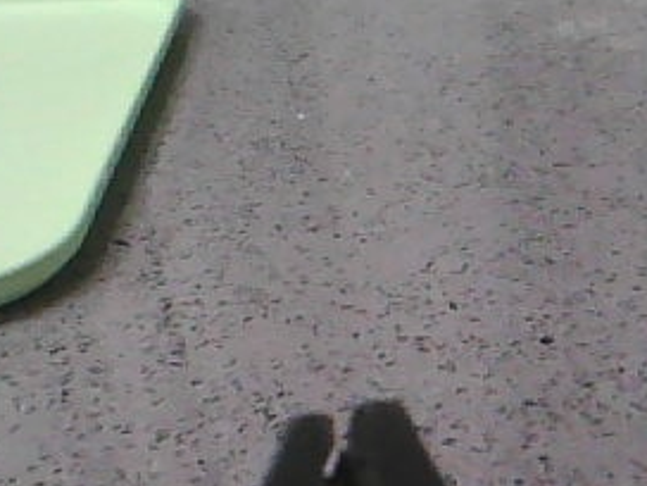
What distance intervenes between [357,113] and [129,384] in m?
0.161

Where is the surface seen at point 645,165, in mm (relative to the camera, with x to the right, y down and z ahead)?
(98, -23, 353)

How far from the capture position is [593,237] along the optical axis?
31.8cm

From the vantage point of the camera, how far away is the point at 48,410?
0.266 metres

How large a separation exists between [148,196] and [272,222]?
1.71 inches

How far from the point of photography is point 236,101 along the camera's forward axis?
16.42 inches

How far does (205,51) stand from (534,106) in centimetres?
14.1

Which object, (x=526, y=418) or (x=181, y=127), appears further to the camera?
(x=181, y=127)

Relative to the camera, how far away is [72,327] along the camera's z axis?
295mm

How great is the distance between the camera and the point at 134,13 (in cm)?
50.6

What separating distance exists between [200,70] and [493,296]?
19.5 centimetres

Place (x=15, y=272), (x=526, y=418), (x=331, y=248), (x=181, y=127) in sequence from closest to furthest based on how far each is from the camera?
(x=526, y=418) → (x=15, y=272) → (x=331, y=248) → (x=181, y=127)

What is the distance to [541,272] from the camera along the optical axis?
0.303 meters

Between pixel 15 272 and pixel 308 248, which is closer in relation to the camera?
pixel 15 272

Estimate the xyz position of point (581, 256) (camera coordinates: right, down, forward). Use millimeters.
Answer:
(68, 3, 310)

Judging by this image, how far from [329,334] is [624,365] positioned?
69 mm

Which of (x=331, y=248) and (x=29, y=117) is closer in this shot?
(x=331, y=248)

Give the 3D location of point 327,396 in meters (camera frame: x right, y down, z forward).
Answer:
(0.001, 0.034, 0.264)

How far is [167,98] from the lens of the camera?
423 mm

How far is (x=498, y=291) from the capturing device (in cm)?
29.6

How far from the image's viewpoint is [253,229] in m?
0.333

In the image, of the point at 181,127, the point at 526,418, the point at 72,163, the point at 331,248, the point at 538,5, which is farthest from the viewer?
the point at 538,5

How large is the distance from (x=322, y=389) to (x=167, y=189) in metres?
0.116
